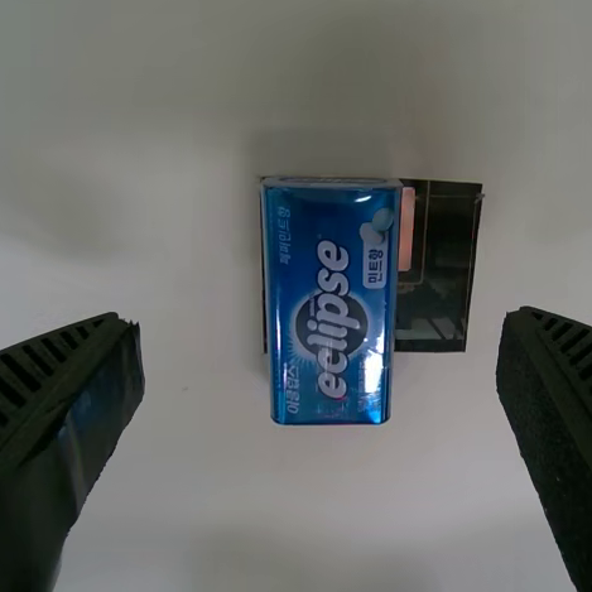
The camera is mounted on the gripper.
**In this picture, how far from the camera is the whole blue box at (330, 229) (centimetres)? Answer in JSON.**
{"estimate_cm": 13}

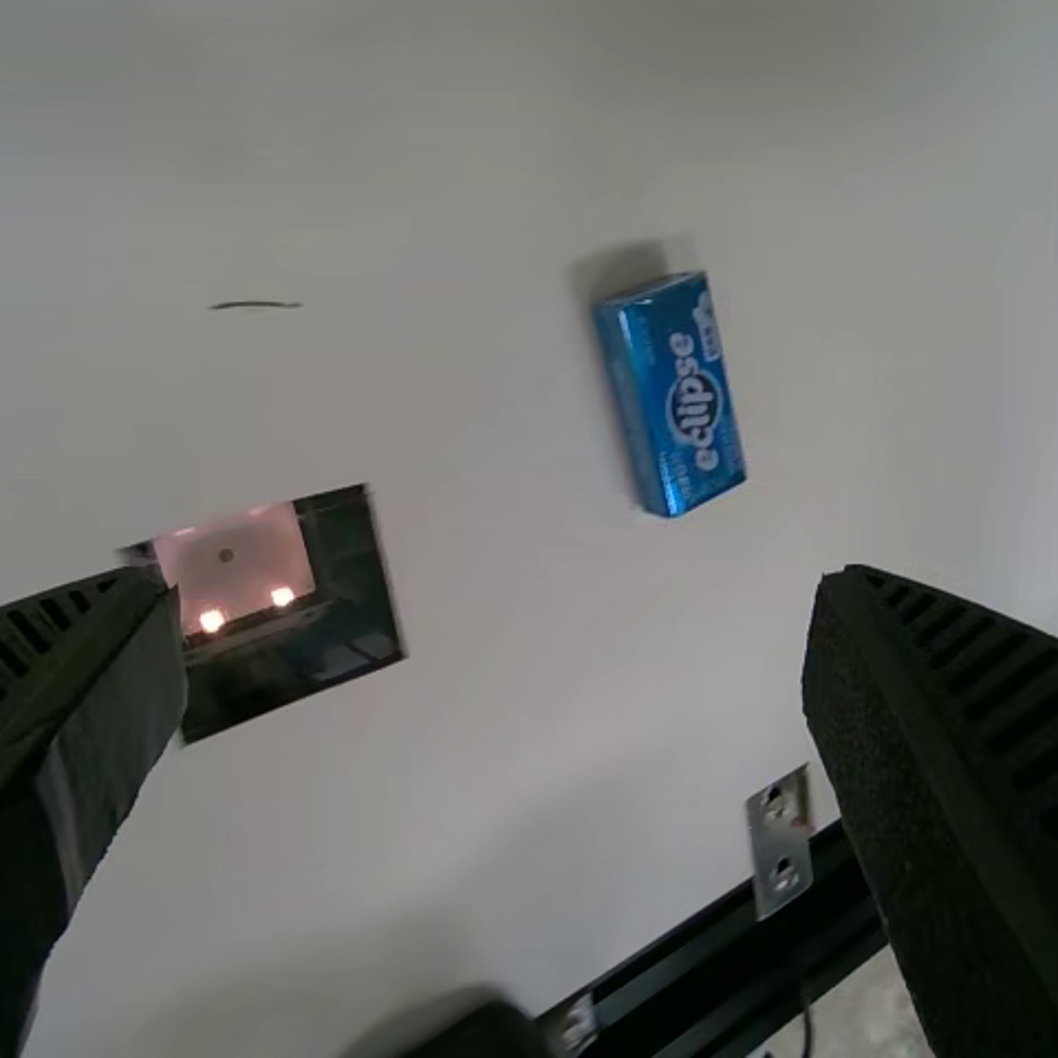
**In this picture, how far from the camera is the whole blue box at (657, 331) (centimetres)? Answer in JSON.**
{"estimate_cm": 28}

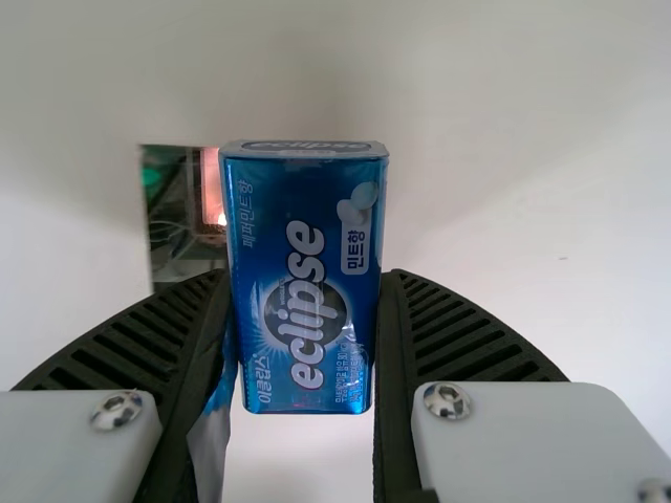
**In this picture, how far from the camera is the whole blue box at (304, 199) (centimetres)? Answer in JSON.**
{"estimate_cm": 10}

